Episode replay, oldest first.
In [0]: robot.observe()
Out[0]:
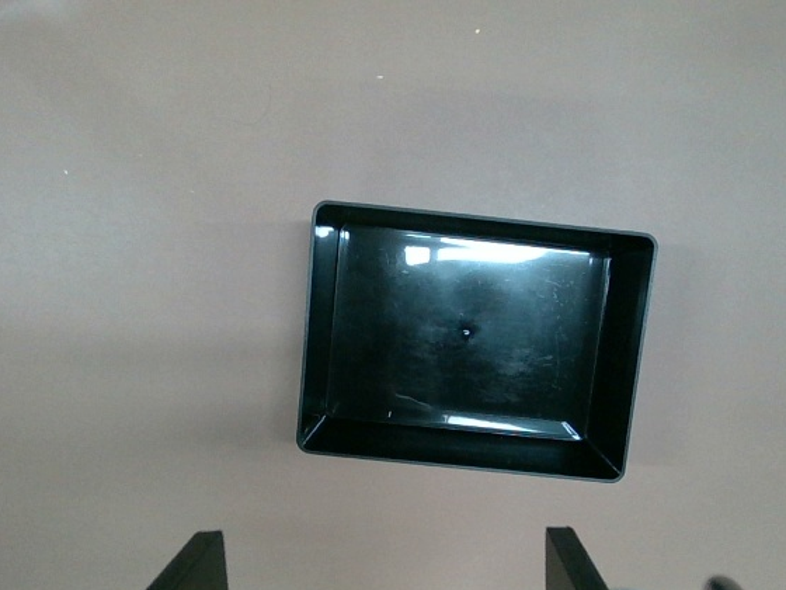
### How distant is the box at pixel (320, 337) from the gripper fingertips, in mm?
433 mm

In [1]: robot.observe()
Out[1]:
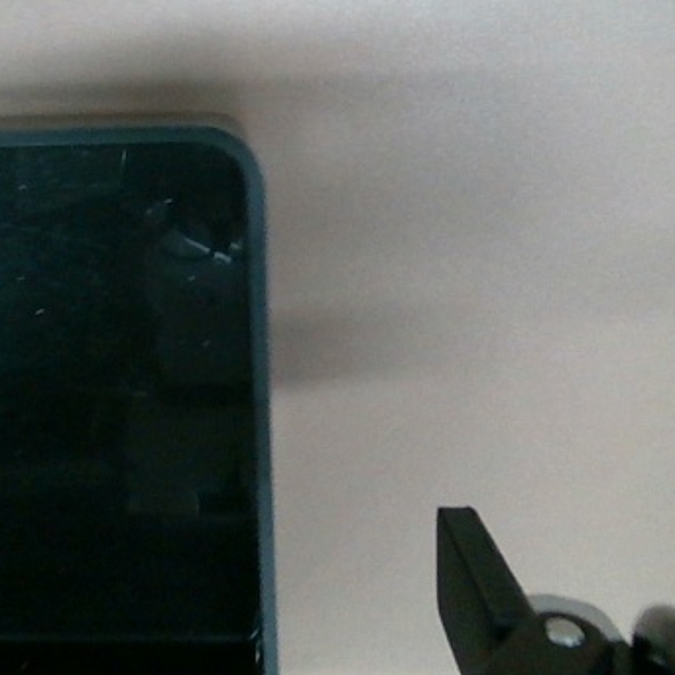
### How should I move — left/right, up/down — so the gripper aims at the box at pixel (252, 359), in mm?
right: 8 mm, then up: 5 mm

